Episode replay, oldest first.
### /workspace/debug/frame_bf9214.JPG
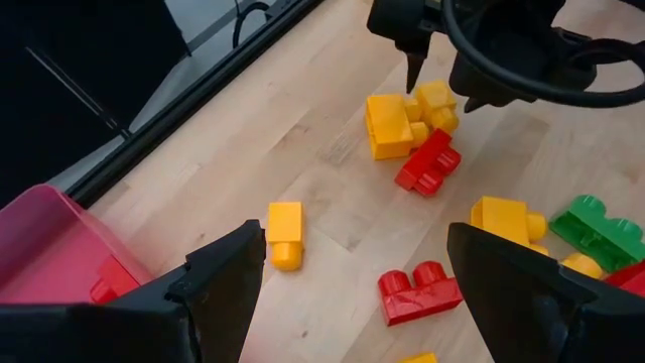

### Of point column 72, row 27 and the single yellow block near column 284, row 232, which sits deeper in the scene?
Point column 72, row 27

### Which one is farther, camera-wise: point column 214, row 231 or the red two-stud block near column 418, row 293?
Point column 214, row 231

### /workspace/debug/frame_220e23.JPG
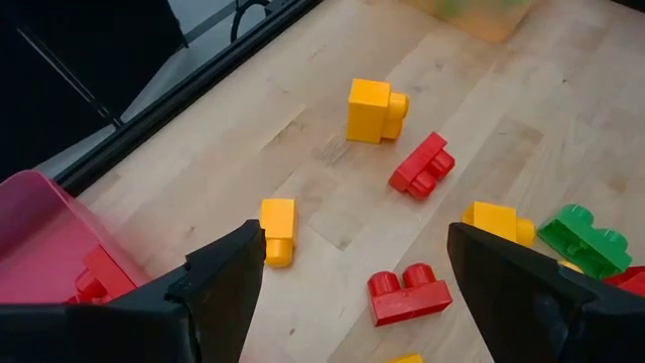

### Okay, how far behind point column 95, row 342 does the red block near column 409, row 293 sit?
22.8 cm

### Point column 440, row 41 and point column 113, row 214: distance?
44.9 cm

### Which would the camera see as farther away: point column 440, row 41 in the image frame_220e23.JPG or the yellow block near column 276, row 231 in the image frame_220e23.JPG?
Point column 440, row 41 in the image frame_220e23.JPG

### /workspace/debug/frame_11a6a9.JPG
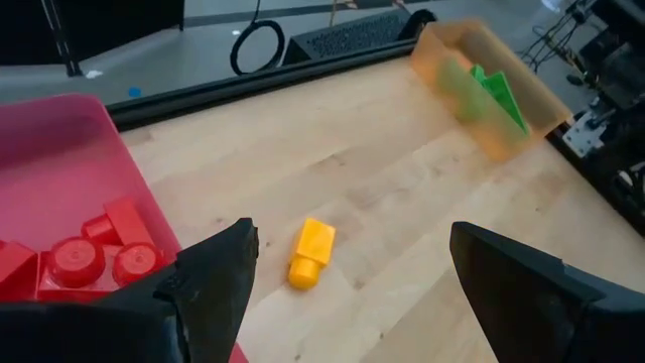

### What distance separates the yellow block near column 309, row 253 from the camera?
29.4 cm

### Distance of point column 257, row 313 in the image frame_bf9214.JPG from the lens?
29.4 cm

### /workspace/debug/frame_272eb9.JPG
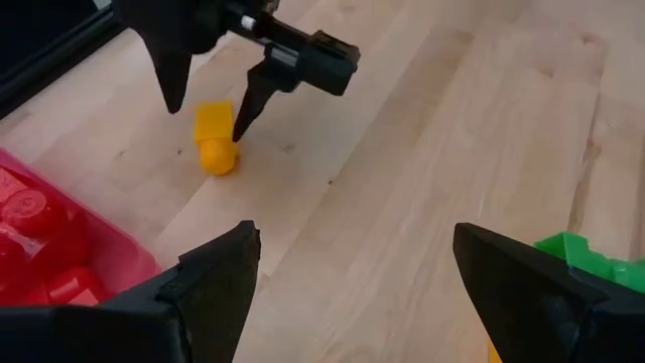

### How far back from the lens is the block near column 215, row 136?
26.8 cm

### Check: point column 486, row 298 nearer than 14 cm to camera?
Yes

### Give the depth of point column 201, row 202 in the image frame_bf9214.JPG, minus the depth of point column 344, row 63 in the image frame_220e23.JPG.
-7.5 cm

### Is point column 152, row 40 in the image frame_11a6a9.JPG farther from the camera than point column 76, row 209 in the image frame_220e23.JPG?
Yes

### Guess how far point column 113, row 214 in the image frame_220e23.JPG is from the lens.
33.5 cm

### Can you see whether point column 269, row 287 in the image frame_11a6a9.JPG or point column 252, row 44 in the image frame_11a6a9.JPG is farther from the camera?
Point column 252, row 44 in the image frame_11a6a9.JPG

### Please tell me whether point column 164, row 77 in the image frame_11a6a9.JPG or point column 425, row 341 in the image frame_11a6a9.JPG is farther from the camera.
Point column 164, row 77 in the image frame_11a6a9.JPG

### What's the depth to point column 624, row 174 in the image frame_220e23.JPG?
34.6 cm

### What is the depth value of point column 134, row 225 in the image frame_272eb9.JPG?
26.3 cm

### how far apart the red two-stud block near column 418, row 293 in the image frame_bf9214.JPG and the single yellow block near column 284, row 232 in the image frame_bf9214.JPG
12.5 cm

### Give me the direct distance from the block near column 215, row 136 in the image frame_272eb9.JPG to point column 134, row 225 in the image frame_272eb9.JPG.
9.7 cm

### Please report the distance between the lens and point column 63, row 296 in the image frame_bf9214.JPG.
30.7 cm

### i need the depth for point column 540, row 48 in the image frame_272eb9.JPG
38.1 cm

